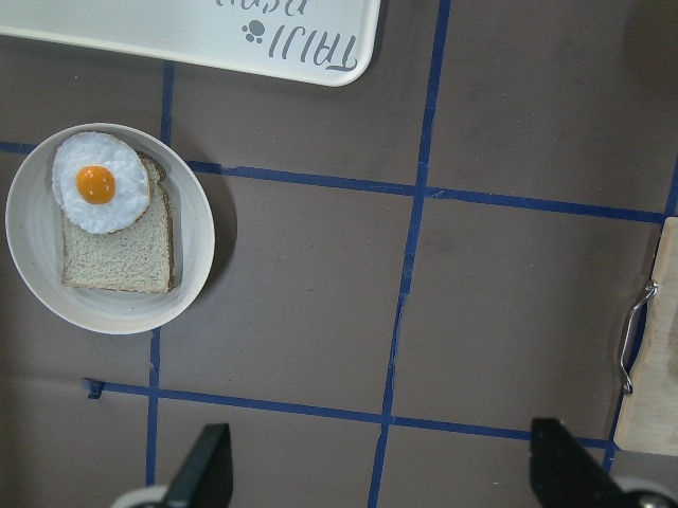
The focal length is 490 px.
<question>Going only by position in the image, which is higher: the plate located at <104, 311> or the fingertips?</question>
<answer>the plate located at <104, 311></answer>
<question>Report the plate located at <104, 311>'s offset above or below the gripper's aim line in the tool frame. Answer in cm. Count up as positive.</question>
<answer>-3.1</answer>
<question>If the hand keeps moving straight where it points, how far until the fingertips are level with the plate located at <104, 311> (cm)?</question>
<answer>33.4</answer>
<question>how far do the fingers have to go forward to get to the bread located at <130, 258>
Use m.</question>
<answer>0.318</answer>
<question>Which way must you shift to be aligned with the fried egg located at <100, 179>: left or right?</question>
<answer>left</answer>
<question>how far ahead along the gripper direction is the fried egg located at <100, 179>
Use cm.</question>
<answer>29.7</answer>
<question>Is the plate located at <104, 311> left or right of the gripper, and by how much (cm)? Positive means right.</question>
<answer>-25.2</answer>
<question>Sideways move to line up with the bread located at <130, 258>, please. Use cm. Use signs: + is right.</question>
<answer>-21.7</answer>
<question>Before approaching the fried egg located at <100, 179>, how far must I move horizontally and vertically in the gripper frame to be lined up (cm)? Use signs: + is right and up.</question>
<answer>(-23.3, 9.9)</answer>
